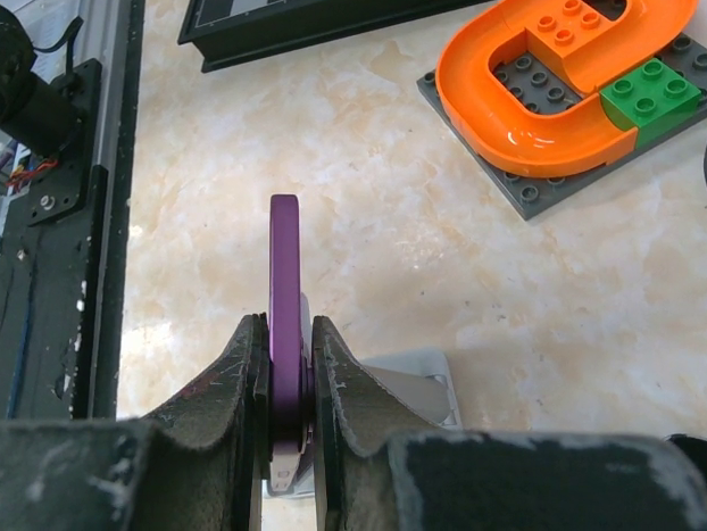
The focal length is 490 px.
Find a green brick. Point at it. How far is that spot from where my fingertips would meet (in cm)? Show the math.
Where the fingertips would meet: pixel (292, 329), depth ≈ 14.9 cm
Green brick: pixel (651, 99), depth ≈ 24.1 cm
Forward = object depth - fingertip depth = 24.1 - 14.9 = 9.2 cm
Right of the fingertips ≈ 17.6 cm
Down from the fingertips ≈ -10.1 cm
Straight-line distance = sqrt(forward^2 + right^2 + down^2) = sqrt(9.2^2 + 17.6^2 + (-10.1)^2) = 22.3 cm
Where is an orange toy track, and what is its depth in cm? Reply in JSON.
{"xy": [541, 22], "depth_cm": 28.8}
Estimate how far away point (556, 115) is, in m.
0.263
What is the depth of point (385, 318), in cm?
29.0
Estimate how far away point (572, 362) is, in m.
0.240
